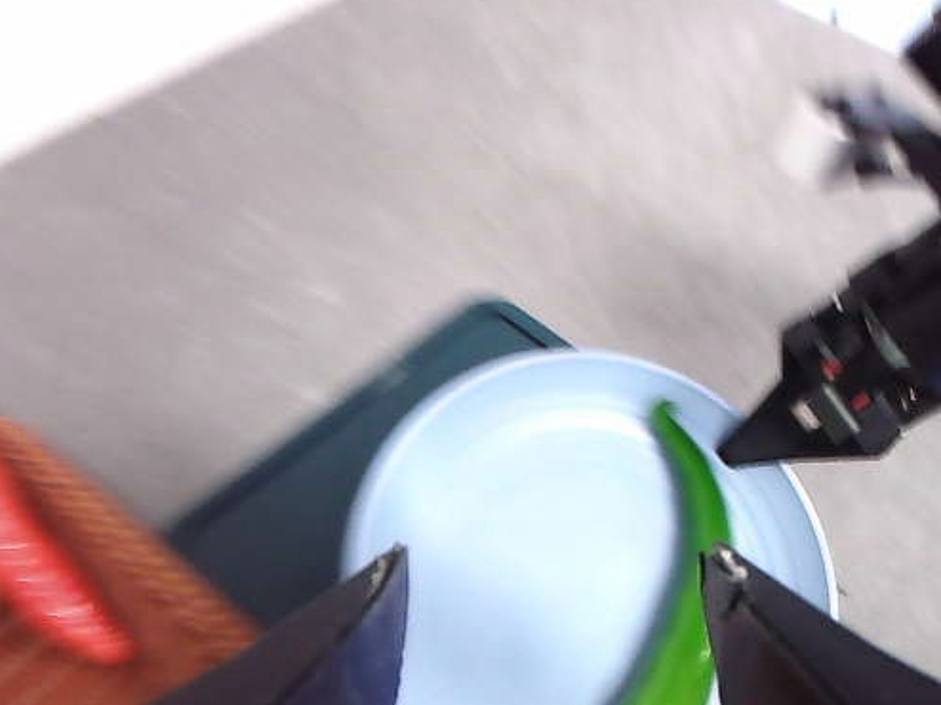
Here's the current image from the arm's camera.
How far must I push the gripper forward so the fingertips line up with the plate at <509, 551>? About 21.6 cm.
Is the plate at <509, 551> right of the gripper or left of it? Left.
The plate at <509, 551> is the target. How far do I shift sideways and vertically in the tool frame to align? 2.2 cm to the left / 11.8 cm down.
